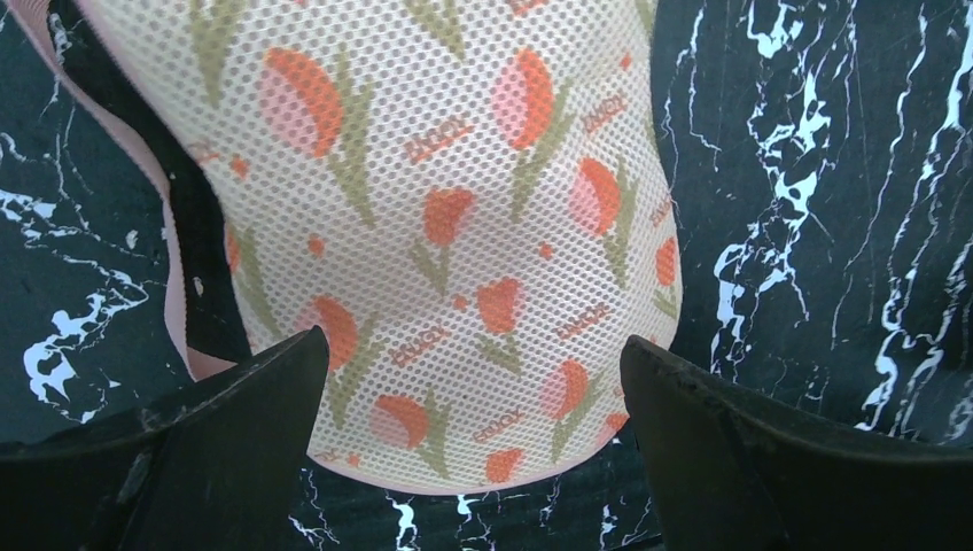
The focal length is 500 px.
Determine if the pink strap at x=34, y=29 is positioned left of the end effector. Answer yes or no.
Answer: Yes.
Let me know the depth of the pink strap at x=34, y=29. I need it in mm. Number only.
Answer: 154
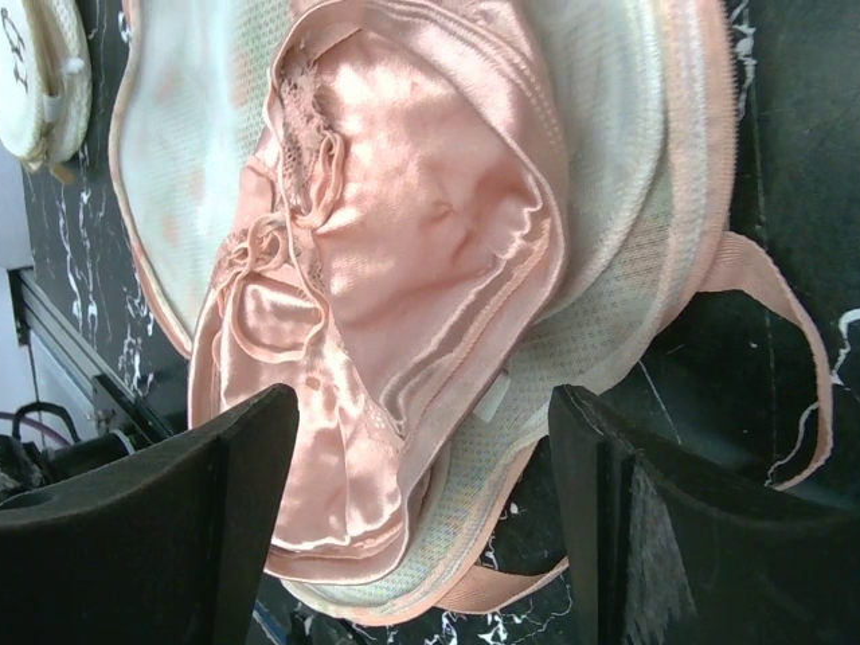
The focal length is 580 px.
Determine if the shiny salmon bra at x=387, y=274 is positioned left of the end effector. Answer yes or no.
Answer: Yes.
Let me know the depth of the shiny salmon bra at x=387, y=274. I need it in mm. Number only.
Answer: 198
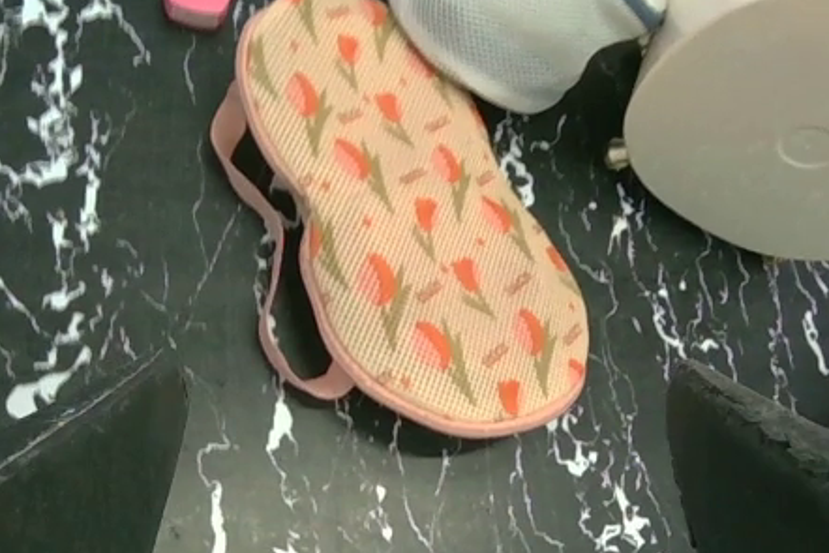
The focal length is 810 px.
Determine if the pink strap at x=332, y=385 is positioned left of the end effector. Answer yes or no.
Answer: Yes.
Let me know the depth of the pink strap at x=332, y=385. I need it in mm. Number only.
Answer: 448
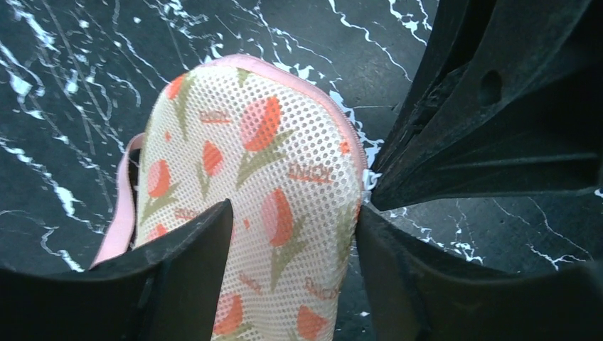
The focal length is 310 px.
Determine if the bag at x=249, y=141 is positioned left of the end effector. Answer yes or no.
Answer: Yes.
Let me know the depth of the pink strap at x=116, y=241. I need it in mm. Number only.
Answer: 260
